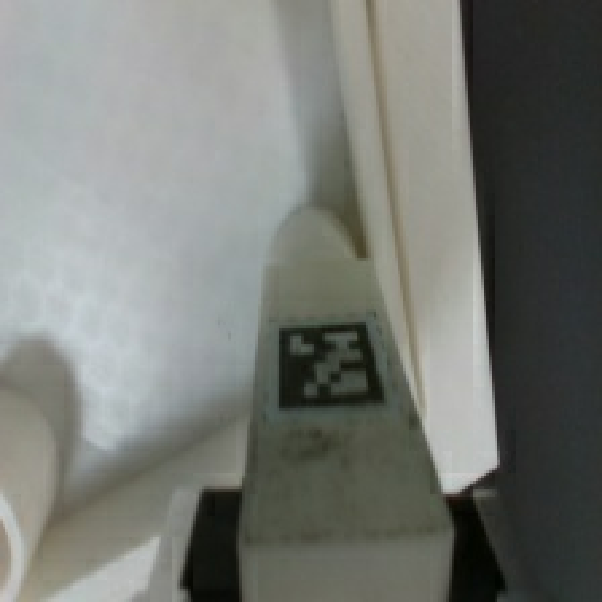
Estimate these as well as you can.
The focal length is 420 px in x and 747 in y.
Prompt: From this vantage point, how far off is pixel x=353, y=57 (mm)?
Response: 108 millimetres.

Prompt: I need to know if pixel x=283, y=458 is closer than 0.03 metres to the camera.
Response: No.

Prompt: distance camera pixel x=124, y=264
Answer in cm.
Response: 14.1 centimetres.

